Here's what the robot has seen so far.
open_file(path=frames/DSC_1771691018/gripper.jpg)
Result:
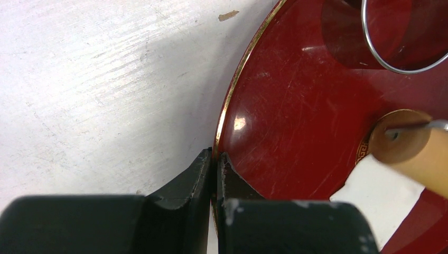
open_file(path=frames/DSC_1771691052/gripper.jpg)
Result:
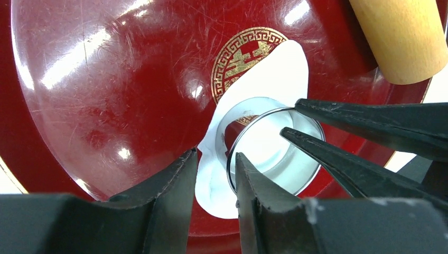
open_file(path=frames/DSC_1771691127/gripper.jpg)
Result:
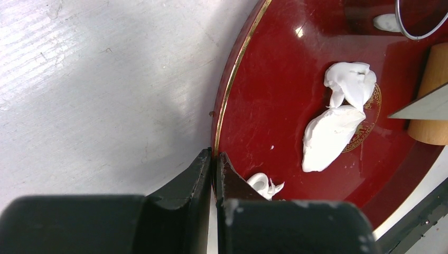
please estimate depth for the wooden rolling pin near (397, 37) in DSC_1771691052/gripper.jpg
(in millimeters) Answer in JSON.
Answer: {"result_mm": 154}
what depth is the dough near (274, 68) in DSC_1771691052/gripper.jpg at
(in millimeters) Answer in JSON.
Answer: {"result_mm": 167}
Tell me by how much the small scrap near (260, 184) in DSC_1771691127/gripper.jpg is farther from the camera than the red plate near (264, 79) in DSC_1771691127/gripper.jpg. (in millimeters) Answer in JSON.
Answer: {"result_mm": 30}
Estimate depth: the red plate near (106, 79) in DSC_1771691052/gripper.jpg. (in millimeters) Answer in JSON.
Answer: {"result_mm": 136}
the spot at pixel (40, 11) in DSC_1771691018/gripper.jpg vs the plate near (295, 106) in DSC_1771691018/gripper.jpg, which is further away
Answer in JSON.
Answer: {"result": "plate near (295, 106) in DSC_1771691018/gripper.jpg"}
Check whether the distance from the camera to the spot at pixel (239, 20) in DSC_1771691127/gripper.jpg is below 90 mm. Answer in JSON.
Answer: {"result": false}
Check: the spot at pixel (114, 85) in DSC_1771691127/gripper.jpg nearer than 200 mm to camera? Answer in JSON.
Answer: {"result": true}
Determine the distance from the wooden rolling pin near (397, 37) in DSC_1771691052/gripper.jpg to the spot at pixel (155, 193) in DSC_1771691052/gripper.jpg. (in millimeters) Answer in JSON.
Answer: {"result_mm": 182}
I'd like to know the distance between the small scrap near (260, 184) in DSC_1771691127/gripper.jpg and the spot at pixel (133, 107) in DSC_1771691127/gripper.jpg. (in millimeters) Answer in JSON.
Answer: {"result_mm": 111}
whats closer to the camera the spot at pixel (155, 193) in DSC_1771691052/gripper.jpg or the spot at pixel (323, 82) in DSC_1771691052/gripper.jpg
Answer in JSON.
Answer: {"result": "spot at pixel (155, 193) in DSC_1771691052/gripper.jpg"}
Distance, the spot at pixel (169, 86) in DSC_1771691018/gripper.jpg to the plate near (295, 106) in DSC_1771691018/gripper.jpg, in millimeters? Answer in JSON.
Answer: {"result_mm": 83}
